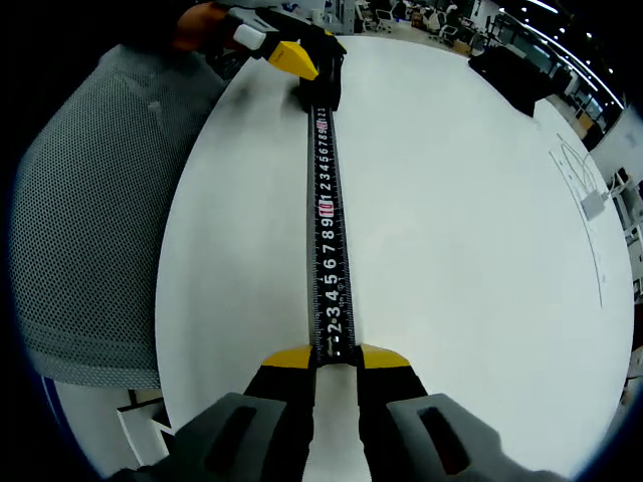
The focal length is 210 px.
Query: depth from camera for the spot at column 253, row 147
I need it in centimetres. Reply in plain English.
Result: It's about 18.7 cm away.
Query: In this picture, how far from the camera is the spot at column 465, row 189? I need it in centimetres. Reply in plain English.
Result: Maybe 16.4 cm.
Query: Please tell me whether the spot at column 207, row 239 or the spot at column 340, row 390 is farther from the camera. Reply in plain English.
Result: The farther one is the spot at column 207, row 239.
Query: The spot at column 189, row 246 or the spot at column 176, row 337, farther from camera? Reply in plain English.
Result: That's the spot at column 189, row 246.
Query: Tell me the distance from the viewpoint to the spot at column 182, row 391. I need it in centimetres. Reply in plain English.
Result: Looks like 11.0 cm.
